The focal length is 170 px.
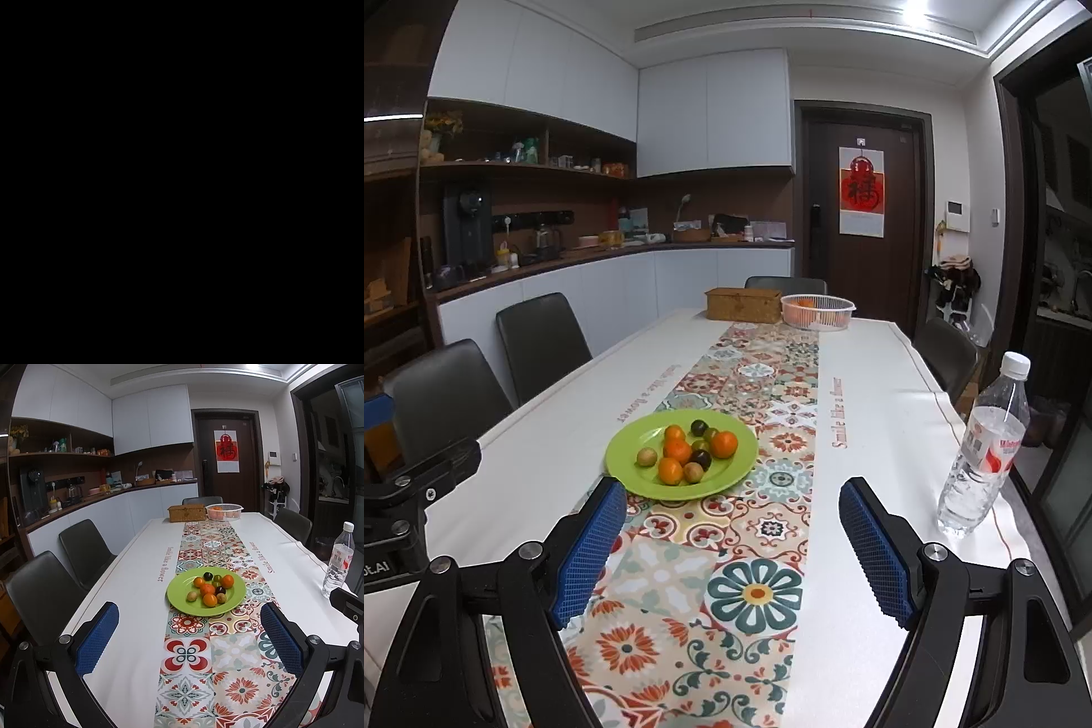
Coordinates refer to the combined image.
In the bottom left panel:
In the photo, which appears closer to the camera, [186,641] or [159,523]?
[186,641]

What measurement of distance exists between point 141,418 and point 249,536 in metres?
1.973

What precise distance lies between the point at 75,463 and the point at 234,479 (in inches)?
85.34

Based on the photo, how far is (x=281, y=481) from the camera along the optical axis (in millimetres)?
1938

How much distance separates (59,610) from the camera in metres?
0.650

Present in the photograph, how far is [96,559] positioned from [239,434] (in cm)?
248.7

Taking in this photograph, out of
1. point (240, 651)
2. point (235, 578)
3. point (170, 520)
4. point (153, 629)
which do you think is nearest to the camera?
point (240, 651)

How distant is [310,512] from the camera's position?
1664 millimetres

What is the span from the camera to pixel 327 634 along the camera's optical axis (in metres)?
0.250

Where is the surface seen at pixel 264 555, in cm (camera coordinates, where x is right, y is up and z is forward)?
(33.3, -3.5, 63.8)

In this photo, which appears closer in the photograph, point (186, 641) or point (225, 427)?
point (186, 641)

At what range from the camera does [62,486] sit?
1353 millimetres

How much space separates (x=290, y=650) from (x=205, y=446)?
2657 millimetres

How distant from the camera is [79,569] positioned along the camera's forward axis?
37.72 inches

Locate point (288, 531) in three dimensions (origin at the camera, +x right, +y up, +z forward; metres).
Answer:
(0.599, 0.088, 0.837)

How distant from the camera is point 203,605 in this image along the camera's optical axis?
42.5 cm

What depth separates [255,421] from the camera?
184.6cm
